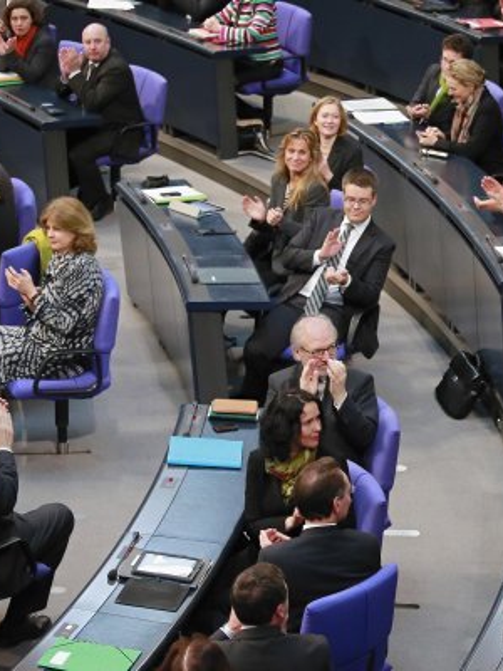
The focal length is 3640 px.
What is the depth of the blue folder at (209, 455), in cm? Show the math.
Edges: (167, 451), (242, 455)
Physical size ≈ 30.1 cm
Apparent size = sqrt((242 - 167)^2 + (455 - 451)^2) = 75 px
Distance = focal length * physical size / apparent size = 3640 * 30.1 / 75 = 1460.9 cm
